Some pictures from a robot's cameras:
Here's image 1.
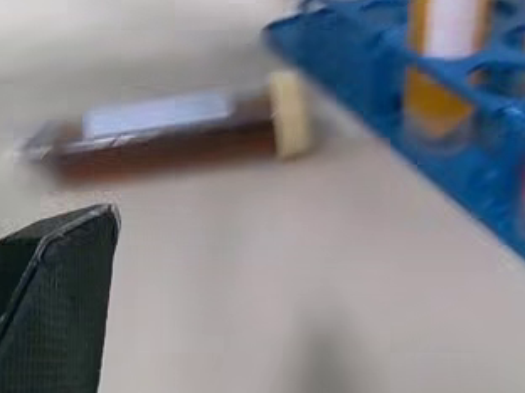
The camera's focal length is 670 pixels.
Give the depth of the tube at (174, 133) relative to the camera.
~0.251 m
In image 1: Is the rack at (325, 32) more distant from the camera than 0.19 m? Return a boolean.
True
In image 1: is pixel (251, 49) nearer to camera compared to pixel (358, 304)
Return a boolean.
False
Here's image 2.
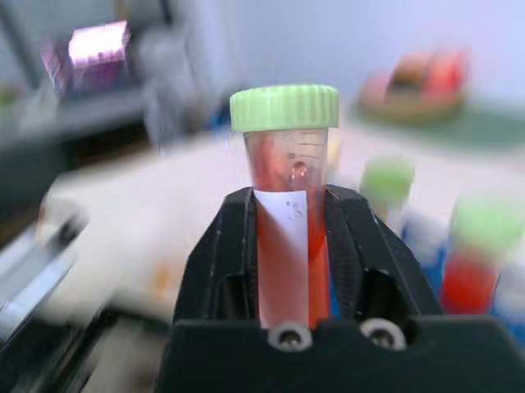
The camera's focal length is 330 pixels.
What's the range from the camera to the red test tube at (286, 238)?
~0.095 m
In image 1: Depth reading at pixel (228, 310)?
~0.204 m
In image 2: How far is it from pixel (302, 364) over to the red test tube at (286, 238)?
~0.046 m
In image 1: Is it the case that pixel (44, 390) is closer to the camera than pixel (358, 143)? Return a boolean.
True
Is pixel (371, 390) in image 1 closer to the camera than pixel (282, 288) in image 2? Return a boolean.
False
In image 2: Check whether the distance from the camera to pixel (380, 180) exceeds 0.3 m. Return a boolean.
False
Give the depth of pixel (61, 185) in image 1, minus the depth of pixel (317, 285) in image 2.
0.162 m
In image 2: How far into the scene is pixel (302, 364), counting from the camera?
~0.051 m
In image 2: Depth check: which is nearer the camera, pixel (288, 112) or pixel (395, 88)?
Pixel (288, 112)
